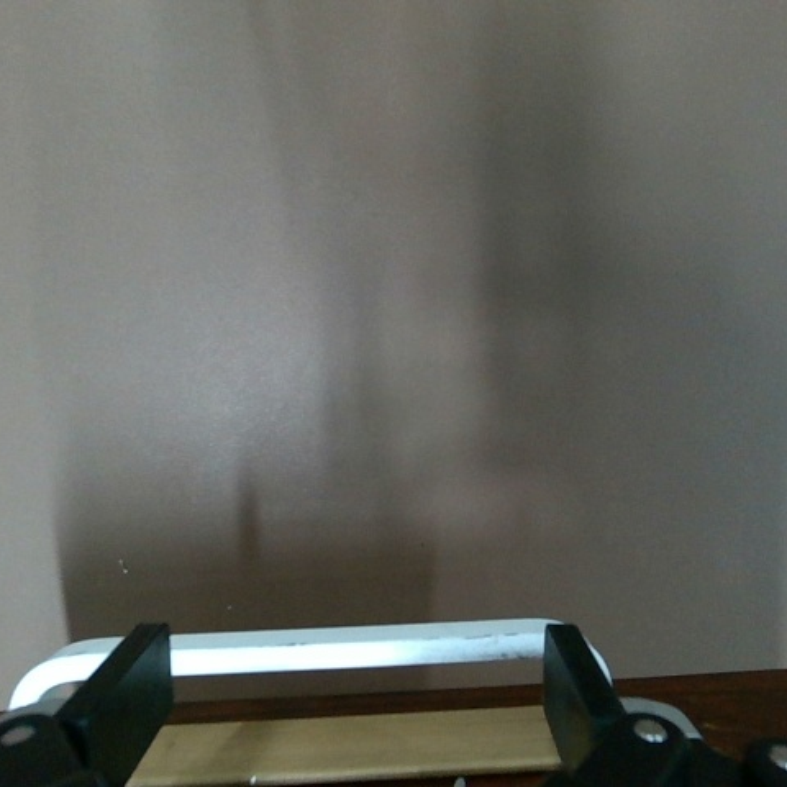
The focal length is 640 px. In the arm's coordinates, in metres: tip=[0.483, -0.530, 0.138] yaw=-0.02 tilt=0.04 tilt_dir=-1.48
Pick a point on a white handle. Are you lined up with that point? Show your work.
White handle: pixel (312, 650)
Where the gripper would land: (376, 489)
Gap right in the picture ≈ -0.014 m
Gap up in the picture ≈ -0.008 m
Picture right, in the arm's axes = (cos(yaw), sin(yaw)) = (cos(-0.02), sin(-0.02)) = (1.000, -0.020)
Picture up, in the arm's axes = (-sin(yaw), cos(yaw)) = (0.020, 1.000)
Move = gap right × picture right + gap up × picture up = -0.014 × (1.000, -0.020) + (-0.008) × (0.020, 1.000) = (-0.014, -0.008) m
Target = tip + move = (0.483, -0.530) + (-0.014, -0.008) = (0.469, -0.538) m
Distance to move = √((-0.014)² + (-0.008)²) = 0.016 m
Lined up (within 0.02 m)? 0.016 < 0.02, so yes
